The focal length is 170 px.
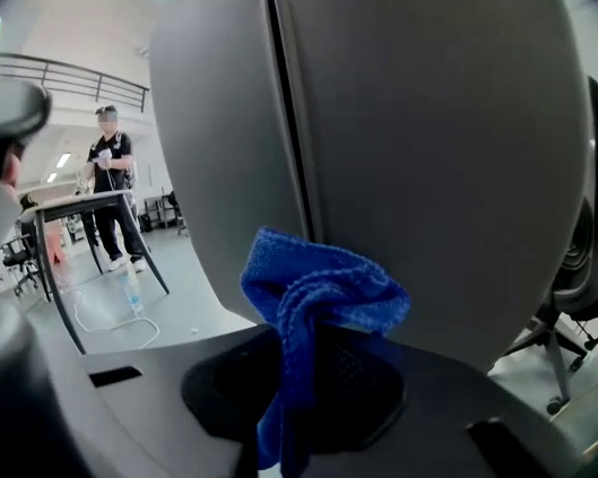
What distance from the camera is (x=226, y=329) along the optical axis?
0.774m

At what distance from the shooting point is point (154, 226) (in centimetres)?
343.8

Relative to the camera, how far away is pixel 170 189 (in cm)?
338.3

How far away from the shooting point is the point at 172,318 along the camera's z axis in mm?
812

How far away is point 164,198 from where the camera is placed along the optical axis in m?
3.317

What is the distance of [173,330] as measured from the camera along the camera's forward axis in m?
0.725

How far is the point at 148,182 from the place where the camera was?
130.84 inches

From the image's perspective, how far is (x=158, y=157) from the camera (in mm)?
3193

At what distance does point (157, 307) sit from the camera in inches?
34.55
